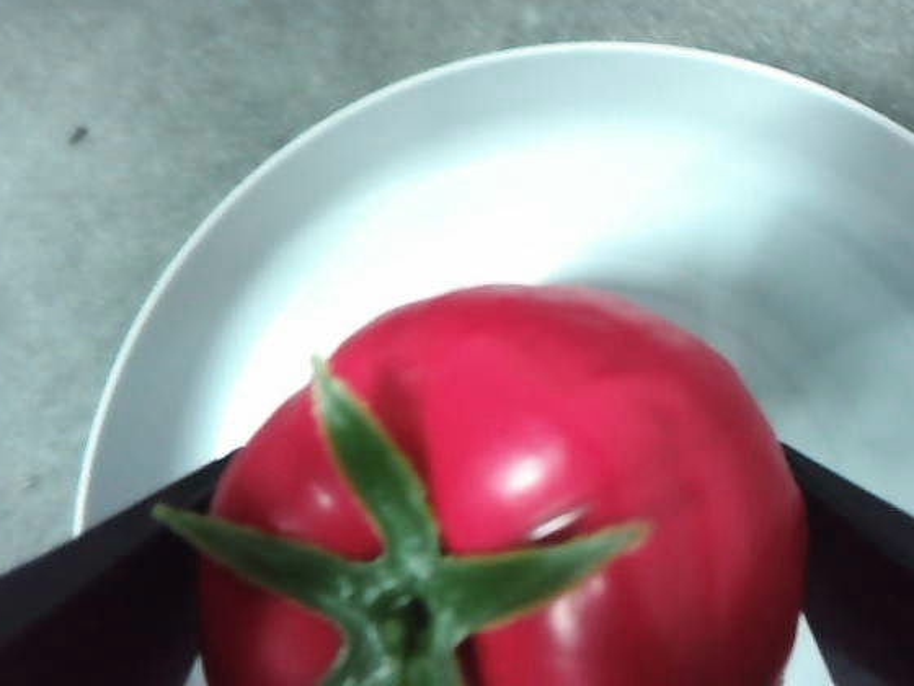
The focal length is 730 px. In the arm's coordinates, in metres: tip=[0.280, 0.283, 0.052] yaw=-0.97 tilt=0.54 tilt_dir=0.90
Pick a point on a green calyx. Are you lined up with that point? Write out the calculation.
Green calyx: pixel (402, 564)
Where the gripper would land: (515, 468)
Offset right in the picture: about -0.003 m
Offset up in the picture: about -0.004 m
Picture right, in the arm's axes = (cos(yaw), sin(yaw)) = (cos(-0.97), sin(-0.97)) = (0.565, -0.825)
Picture up, in the arm's axes = (-sin(yaw), cos(yaw)) = (0.825, 0.565)
Move = offset right * picture right + offset up * picture up = -0.003 * (0.565, -0.825) + (-0.004) * (0.825, 0.565) = (-0.005, 0.000) m
Target = tip + move = (0.280, 0.283) + (-0.005, 0.000) = (0.275, 0.283) m
Distance to move = sqrt((-0.005)^2 + 0.000^2) = 0.005 m
Lined up (within 0.02 m)? 0.005 < 0.02, so yes
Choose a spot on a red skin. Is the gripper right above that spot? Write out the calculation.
Red skin: pixel (529, 474)
Where the gripper would land: (515, 468)
Offset right in the picture: about 0.009 m
Offset up in the picture: about 0.005 m
Picture right, in the arm's axes = (cos(yaw), sin(yaw)) = (cos(-0.97), sin(-0.97)) = (0.565, -0.825)
Picture up, in the arm's axes = (-sin(yaw), cos(yaw)) = (0.825, 0.565)
Move = offset right * picture right + offset up * picture up = 0.009 * (0.565, -0.825) + 0.005 * (0.825, 0.565) = (0.009, -0.005) m
Target = tip + move = (0.280, 0.283) + (0.009, -0.005) = (0.289, 0.278) m
Distance to move = sqrt(0.009^2 + (-0.005)^2) = 0.010 m
Lined up (within 0.02 m)? 0.010 < 0.02, so yes
